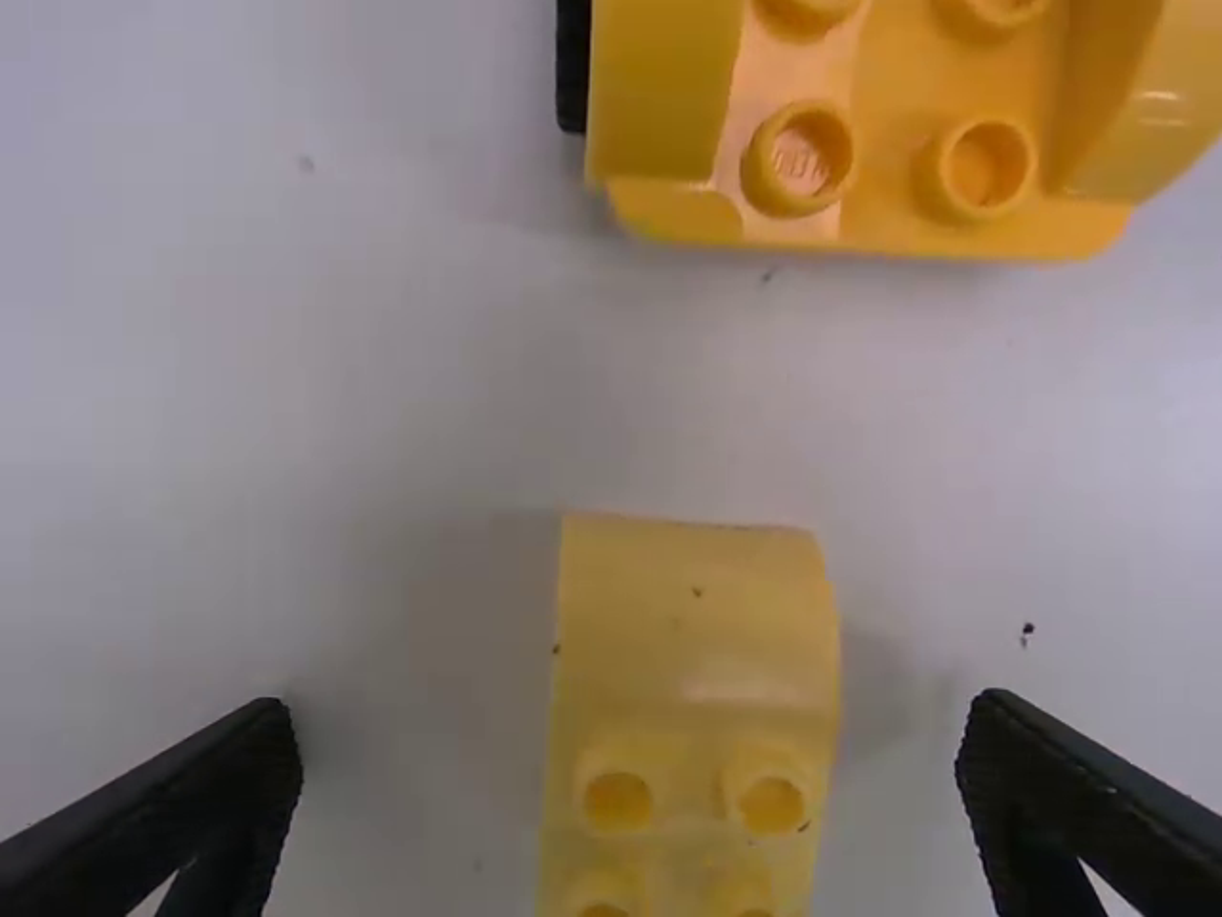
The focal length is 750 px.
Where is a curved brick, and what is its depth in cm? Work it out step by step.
Pixel: (699, 612)
Opposite edges: (550, 713), (835, 734)
Size in pixels = √((835 − 550)² + (734 − 713)²) = 286 px
Physical size ≈ 3.0 cm
Distance from the camera = focal length × physical size / size in pixels = 750 × 3.0 / 286 = 7.9 cm
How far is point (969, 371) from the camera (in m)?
0.094
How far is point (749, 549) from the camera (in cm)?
8.9
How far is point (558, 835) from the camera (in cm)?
8.0
